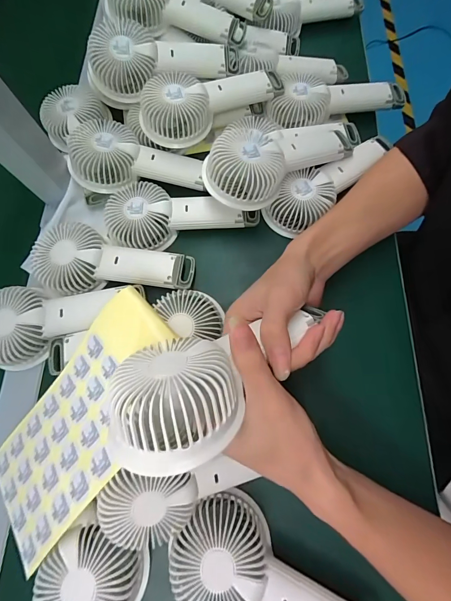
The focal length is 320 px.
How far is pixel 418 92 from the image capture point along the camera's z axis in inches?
48.07

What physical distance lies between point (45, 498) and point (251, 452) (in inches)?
7.72

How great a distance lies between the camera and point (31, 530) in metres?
0.315

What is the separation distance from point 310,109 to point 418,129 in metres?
0.128

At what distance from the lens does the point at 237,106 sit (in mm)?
382

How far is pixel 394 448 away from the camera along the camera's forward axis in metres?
0.324

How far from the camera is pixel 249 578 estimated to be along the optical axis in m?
0.298

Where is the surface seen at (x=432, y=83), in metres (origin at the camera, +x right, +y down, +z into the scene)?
(0.843, -0.896, 1.190)

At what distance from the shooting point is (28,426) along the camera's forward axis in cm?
34.0

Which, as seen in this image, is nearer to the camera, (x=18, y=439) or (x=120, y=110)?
(x=18, y=439)

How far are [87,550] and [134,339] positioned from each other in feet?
0.573

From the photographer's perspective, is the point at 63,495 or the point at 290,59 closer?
the point at 63,495

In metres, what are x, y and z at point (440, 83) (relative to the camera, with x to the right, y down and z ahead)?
(0.882, -0.902, 1.197)

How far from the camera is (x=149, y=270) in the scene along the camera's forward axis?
0.363 m

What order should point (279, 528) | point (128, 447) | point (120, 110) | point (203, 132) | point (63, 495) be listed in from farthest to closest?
1. point (120, 110)
2. point (203, 132)
3. point (279, 528)
4. point (63, 495)
5. point (128, 447)

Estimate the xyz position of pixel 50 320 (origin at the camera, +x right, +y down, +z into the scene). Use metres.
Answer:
(-0.183, 0.014, 0.347)

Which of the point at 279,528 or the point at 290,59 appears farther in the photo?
the point at 290,59

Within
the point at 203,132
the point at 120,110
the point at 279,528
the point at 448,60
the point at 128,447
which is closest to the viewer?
the point at 128,447

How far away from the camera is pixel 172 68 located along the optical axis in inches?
13.86

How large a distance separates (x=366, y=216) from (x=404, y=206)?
1.86 inches

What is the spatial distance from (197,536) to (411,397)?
0.746ft

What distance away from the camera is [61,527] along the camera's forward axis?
0.978ft

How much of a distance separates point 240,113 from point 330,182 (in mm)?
155
